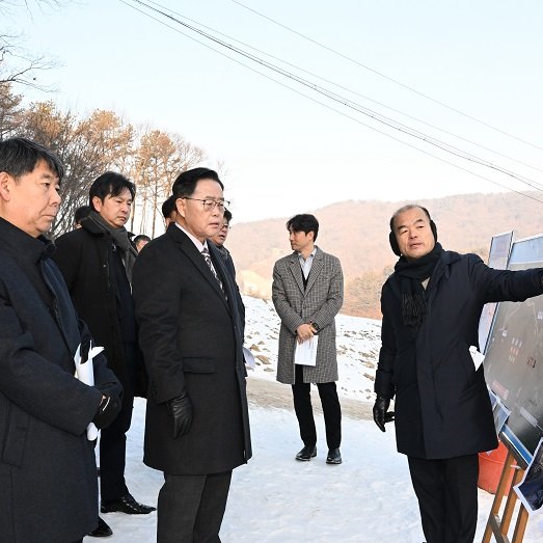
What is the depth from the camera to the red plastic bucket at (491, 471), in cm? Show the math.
Opposite edges: (499, 442), (486, 492)
Actual span across the line of sight ~ 38.2 cm
Span in the image = sqrt((499 - 486)**2 + (492 - 442)**2) = 52 px
Focal length ~ 620 px
Depth = focal length * actual span / span in the image = 620 * 38.2 / 52 = 455.5 cm
